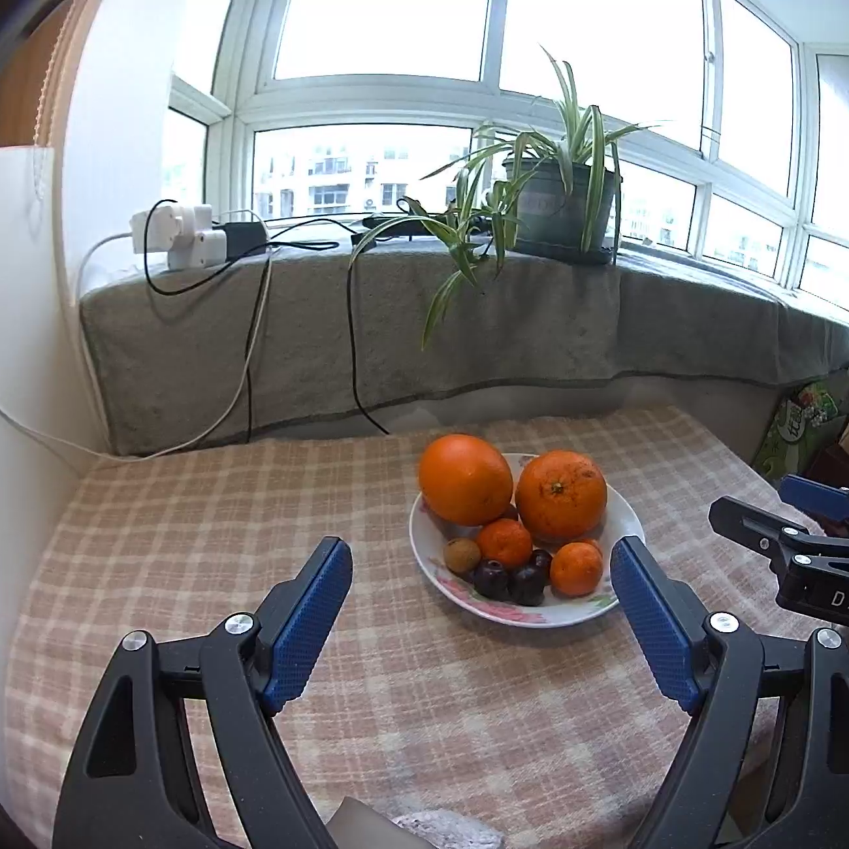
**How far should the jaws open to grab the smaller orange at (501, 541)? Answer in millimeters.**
35mm

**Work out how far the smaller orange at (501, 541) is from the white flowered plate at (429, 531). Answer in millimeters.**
57mm

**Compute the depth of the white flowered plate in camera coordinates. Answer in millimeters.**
289mm

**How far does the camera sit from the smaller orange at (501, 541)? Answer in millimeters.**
266mm

